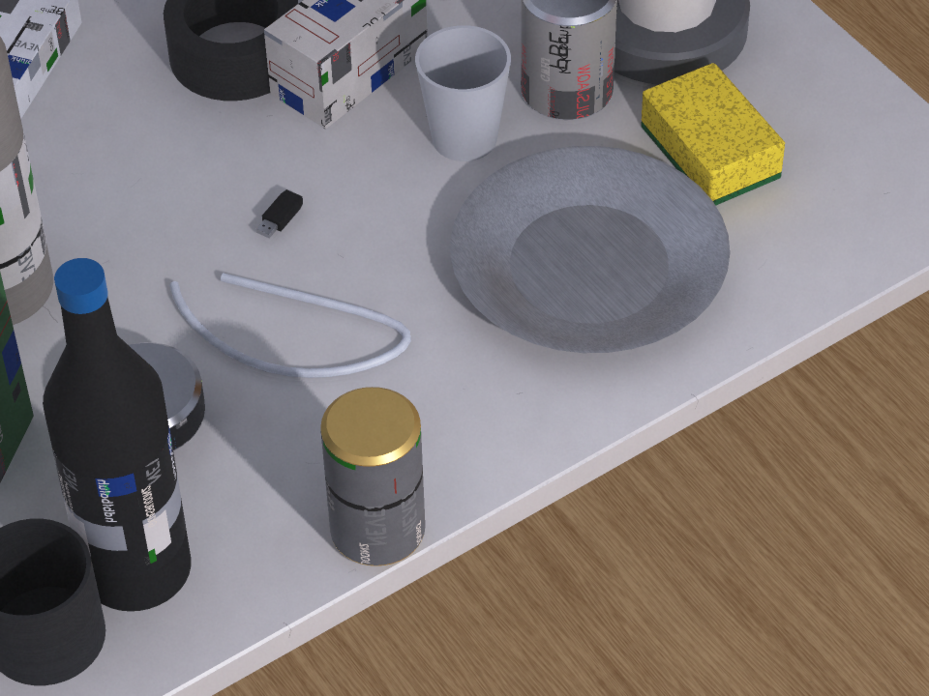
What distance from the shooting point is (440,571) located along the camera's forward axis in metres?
2.893

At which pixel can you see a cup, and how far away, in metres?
[464, 89], 1.932 metres

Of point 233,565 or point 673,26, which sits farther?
point 673,26

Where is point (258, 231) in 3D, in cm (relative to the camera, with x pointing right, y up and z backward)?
(-15.7, 8.9, -195.1)

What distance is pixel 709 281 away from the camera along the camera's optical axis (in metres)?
1.894

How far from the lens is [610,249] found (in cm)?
193.6

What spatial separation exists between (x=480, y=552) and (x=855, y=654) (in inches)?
17.18

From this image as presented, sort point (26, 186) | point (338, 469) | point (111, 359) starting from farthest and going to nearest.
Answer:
point (26, 186), point (338, 469), point (111, 359)

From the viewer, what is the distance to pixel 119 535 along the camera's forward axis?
166.8 centimetres

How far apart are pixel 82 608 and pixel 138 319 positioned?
0.306 m

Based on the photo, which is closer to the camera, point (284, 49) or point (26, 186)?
point (26, 186)

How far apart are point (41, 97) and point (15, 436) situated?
357 millimetres

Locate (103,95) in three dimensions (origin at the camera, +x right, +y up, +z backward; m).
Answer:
(-0.291, 0.203, -2.056)

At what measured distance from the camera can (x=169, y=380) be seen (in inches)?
71.68

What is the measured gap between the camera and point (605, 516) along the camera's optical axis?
9.643 ft

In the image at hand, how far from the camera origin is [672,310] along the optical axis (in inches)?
74.20

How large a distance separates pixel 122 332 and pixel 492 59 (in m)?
0.358

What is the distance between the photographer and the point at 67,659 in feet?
5.530
